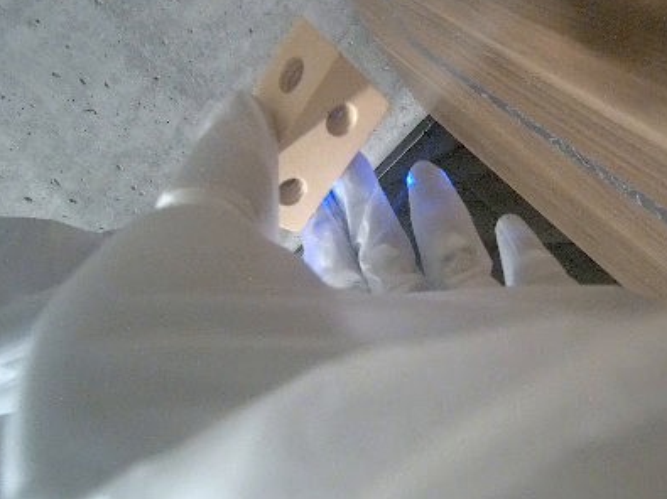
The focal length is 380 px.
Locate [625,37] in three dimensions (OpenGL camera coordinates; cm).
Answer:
(13.6, 9.1, -15.8)

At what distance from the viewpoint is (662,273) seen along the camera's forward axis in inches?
11.89

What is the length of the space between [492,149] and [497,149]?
0.024 m

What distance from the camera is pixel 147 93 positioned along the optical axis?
2.167 ft

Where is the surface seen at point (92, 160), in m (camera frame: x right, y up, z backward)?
(-0.388, 0.132, -0.695)

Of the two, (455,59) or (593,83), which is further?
(455,59)

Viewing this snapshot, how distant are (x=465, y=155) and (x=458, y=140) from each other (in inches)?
1.42

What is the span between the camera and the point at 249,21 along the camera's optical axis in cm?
64.2

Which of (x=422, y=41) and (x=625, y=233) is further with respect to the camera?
(x=422, y=41)

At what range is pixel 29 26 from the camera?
0.570 meters

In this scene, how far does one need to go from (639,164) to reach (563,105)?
6.5 centimetres

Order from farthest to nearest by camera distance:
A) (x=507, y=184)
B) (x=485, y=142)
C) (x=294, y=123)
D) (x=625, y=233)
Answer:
(x=507, y=184) > (x=485, y=142) > (x=625, y=233) > (x=294, y=123)

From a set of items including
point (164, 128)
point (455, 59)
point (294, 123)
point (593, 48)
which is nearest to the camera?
point (294, 123)

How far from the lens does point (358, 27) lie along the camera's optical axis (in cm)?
70.2

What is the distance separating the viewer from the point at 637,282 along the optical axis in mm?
378

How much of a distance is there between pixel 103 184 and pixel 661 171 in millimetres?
786

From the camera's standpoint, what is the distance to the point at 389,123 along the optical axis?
0.847 metres

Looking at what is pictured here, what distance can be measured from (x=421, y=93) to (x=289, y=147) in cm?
62.4

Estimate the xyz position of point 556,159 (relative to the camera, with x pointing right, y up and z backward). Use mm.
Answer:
(217, 81, -338)

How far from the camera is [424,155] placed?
76.9 cm

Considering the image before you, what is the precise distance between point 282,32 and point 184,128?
228mm

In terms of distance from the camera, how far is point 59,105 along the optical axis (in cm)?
63.5

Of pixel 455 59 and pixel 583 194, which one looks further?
pixel 455 59
